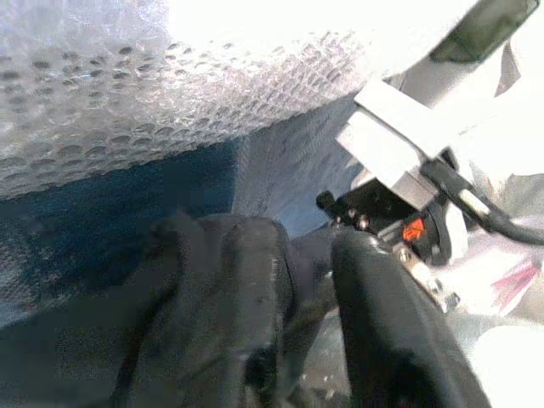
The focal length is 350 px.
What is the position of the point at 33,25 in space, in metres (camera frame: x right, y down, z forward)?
(-0.060, -0.044, 0.086)

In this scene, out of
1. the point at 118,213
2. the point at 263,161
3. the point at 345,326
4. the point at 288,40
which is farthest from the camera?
the point at 263,161

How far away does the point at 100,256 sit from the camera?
233 mm

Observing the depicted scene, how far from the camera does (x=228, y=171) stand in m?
0.243

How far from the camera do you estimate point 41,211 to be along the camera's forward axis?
16.0cm

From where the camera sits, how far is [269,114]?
0.207 meters

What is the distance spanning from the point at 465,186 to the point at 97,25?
0.403 ft

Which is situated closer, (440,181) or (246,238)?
(246,238)

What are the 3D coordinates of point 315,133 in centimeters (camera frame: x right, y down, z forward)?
(3.7, -6.4, 31.6)

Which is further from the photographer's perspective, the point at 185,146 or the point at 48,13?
the point at 185,146

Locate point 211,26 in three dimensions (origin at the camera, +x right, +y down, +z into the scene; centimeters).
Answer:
(-2.1, -5.9, 11.6)

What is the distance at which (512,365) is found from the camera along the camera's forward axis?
20.6 centimetres

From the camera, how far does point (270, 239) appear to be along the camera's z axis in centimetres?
8.1

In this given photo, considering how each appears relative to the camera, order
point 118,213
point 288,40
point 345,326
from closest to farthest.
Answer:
1. point 345,326
2. point 288,40
3. point 118,213

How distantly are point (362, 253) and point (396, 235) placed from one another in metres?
0.085

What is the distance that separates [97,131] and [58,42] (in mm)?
41

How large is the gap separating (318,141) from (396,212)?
0.190 meters

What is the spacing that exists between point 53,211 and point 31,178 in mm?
38

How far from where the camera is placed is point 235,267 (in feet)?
0.230

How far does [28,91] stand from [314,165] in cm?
27.8

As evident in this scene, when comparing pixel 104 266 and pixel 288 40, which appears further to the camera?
pixel 104 266

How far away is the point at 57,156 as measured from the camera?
13.0 centimetres

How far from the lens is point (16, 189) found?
13.5cm
